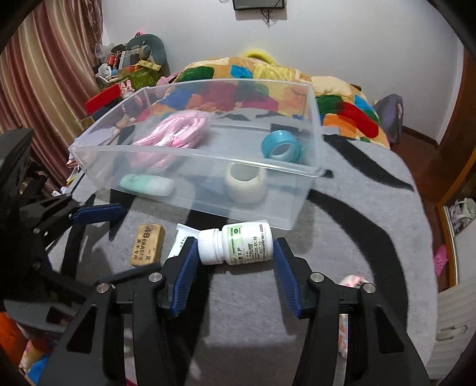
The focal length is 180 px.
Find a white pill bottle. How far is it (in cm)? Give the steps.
Position in the image: (243, 243)
Edge pixels: (232, 224), (238, 264)
Span in the image = √((238 − 232)² + (264 − 224)²) = 40 px
True span ≈ 2.7 cm
Distance = focal length × true span ÷ span in the image = 180 × 2.7 ÷ 40 = 12.2 cm
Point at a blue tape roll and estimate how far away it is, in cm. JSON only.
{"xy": [278, 138], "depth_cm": 16.4}
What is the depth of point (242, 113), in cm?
23.2
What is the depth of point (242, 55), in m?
1.239
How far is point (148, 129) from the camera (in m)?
0.271
